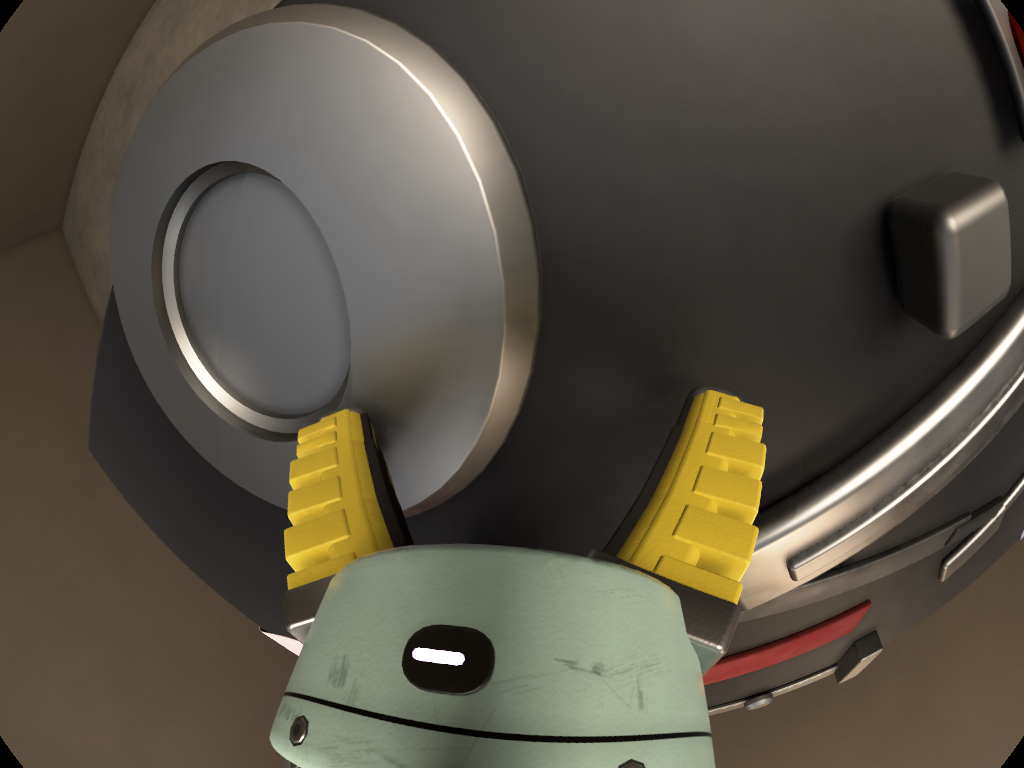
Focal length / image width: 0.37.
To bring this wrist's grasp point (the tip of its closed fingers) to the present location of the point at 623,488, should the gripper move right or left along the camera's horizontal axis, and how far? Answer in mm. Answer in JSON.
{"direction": "right", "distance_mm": 43}

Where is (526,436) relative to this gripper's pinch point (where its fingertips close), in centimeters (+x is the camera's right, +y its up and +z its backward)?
(0.2, -0.1, -2.6)

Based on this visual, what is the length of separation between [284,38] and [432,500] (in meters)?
0.182

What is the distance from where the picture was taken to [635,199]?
9.7 centimetres

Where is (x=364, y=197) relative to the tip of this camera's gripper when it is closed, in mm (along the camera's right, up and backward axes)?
(-46, 71, 26)

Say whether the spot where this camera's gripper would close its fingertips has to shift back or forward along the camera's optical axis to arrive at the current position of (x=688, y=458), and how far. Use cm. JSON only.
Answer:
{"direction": "back", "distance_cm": 4.0}

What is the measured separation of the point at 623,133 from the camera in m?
0.087

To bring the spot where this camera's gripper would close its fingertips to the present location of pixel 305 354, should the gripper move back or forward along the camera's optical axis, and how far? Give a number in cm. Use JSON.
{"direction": "forward", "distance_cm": 2.0}

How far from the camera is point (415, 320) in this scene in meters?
0.108

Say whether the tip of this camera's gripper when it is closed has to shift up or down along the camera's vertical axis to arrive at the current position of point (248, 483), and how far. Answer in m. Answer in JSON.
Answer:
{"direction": "down", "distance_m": 0.036}

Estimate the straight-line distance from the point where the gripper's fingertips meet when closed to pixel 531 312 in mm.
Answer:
41

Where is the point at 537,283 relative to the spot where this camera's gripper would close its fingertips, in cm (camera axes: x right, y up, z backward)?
(0.3, 4.8, 1.2)

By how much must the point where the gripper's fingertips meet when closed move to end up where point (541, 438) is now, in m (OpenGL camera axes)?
(0.007, -0.002, -0.025)

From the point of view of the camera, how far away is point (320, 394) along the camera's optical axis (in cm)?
14.6

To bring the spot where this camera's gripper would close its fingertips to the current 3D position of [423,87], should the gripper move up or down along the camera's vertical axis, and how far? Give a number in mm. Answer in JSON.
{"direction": "up", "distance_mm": 96}

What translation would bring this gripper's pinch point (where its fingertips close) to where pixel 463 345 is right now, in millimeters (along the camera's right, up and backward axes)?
(-18, 30, 6)

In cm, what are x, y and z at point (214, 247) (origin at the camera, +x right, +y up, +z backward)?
(-12.7, 5.8, -11.7)

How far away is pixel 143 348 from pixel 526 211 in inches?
8.21

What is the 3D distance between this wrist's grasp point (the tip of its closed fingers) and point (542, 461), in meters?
0.034

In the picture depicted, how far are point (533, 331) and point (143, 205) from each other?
18.1 centimetres
